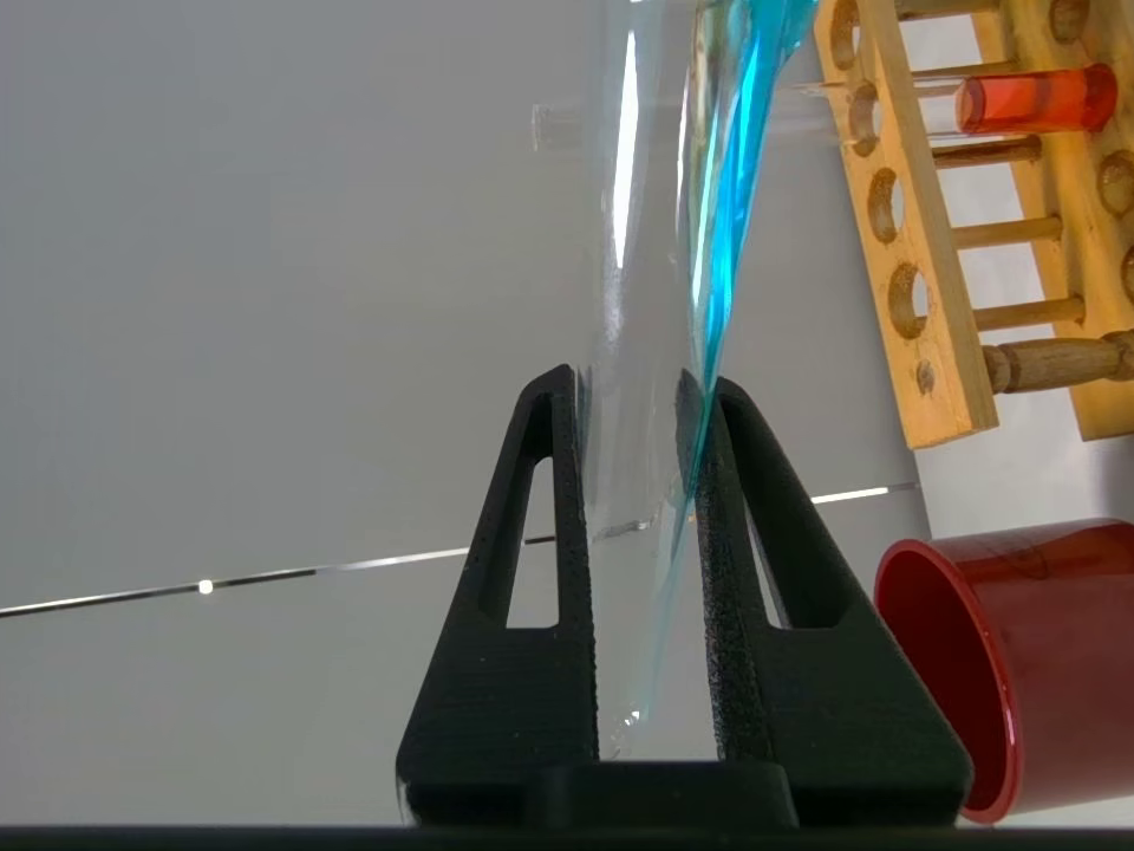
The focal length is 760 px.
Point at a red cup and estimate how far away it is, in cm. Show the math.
Location: (1100, 662)
Endpoints: (1080, 521), (1131, 794)
Apparent span = sqrt((1131 - 1080)^2 + (794 - 521)^2) = 278 px
Physical span ≈ 7.6 cm
Distance = focal length * physical span / apparent span = 760 * 7.6 / 278 = 20.8 cm
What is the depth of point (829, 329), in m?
0.439
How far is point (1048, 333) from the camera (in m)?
0.289
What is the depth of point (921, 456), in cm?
41.0
